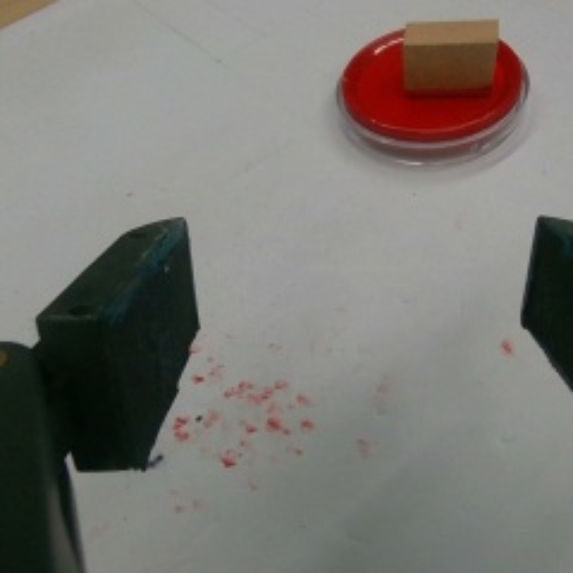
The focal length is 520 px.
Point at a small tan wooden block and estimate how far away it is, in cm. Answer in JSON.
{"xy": [452, 48], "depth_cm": 19.7}
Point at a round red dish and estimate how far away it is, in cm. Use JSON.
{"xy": [407, 118], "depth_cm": 20.8}
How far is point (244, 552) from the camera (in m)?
0.142
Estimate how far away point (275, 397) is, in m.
0.166
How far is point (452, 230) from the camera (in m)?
0.192
